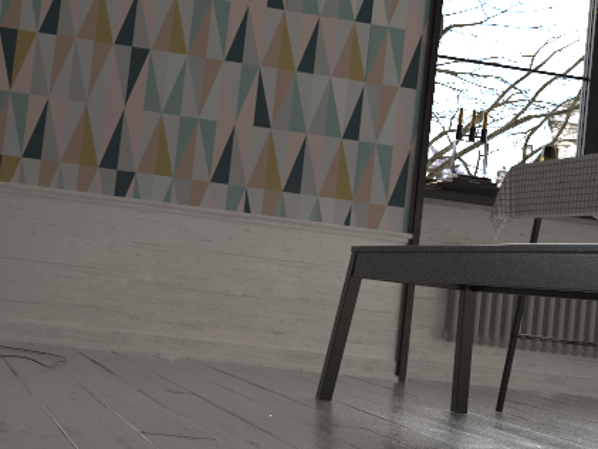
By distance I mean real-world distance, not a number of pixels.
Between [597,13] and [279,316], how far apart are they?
203cm

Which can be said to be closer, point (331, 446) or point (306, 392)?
point (331, 446)

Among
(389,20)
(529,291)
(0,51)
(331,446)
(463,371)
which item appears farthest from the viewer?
(389,20)

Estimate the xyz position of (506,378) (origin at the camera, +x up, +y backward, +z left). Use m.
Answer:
(-0.48, -4.07, -0.65)

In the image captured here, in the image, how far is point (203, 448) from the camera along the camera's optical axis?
2304 millimetres

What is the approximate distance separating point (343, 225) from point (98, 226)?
1.00 metres

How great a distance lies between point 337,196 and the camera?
514 centimetres

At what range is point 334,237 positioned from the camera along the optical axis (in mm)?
5127

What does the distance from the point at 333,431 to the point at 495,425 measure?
839 millimetres

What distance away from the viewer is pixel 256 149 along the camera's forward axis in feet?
16.5

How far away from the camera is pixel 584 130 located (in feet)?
18.7

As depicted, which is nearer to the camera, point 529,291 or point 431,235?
point 529,291

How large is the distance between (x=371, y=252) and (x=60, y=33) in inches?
73.7

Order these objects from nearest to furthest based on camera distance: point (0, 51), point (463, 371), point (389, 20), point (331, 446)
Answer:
point (331, 446), point (463, 371), point (0, 51), point (389, 20)

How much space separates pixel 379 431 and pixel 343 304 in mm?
737

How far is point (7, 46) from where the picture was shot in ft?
15.6

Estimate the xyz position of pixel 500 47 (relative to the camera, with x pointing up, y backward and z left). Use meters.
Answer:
(5.48, -39.52, -6.19)

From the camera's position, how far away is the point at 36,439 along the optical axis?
2125 millimetres

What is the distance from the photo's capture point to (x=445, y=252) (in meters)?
3.09

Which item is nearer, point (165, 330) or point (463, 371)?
point (463, 371)

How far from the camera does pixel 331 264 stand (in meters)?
5.12

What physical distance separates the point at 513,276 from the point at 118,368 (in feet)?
5.21

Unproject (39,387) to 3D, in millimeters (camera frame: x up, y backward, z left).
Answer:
(-400, -3052, 637)
